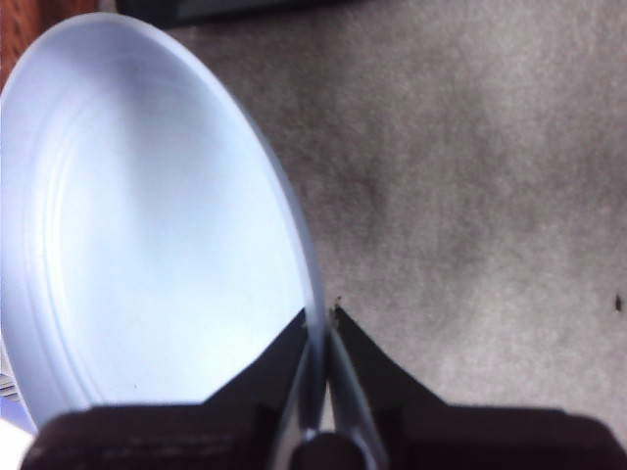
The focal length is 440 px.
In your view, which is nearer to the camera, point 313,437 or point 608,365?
point 313,437

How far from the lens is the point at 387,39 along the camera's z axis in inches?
8.01

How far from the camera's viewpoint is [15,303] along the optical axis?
0.696 ft

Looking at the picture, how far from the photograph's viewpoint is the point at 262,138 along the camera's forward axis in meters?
0.119

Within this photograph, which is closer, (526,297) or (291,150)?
(526,297)

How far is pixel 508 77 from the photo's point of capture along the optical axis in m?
0.178

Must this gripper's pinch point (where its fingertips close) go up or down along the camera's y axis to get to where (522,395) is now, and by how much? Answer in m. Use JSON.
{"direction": "down", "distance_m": 0.035}

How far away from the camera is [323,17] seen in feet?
0.719

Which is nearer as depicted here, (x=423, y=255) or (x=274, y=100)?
(x=423, y=255)

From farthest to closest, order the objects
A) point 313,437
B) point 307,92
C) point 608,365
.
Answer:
1. point 307,92
2. point 608,365
3. point 313,437

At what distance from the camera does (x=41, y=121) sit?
190mm

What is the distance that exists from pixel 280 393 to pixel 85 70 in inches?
6.00

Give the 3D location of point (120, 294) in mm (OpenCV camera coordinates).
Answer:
(-91, 28, 201)

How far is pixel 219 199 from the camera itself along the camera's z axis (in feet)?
0.522

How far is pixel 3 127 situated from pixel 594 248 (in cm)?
24.5

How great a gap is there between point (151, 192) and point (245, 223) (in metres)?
0.055

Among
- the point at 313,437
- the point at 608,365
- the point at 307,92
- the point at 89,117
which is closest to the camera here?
the point at 313,437

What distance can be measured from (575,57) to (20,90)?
0.219m

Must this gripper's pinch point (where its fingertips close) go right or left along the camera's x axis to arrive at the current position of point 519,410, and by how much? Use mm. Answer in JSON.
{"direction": "right", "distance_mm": 25}

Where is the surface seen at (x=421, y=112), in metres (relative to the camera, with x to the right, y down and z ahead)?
(0.044, -0.054, 0.196)

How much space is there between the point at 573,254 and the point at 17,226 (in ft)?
0.802

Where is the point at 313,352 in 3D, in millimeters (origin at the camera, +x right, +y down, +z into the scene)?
(-2, 29, 109)

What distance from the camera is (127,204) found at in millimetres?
191

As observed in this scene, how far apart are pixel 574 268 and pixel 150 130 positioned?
0.171m

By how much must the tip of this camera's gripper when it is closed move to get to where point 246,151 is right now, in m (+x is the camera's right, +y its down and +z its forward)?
(-0.025, -0.056, 0.020)

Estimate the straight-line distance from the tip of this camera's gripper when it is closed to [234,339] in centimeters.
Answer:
5.4

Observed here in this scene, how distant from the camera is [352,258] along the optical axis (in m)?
0.214
